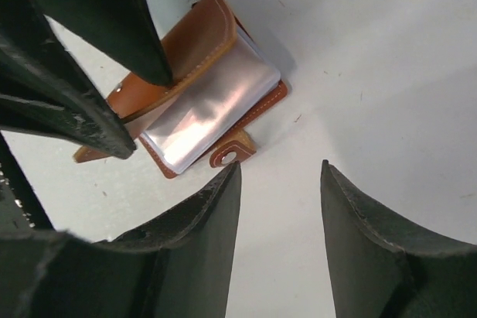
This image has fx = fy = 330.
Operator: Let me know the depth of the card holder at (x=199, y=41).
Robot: 173 millimetres
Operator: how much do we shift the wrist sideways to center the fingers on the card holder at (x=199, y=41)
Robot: Left: 42 millimetres
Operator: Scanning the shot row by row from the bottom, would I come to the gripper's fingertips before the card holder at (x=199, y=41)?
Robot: Yes
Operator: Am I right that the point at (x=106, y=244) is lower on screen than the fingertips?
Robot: Yes
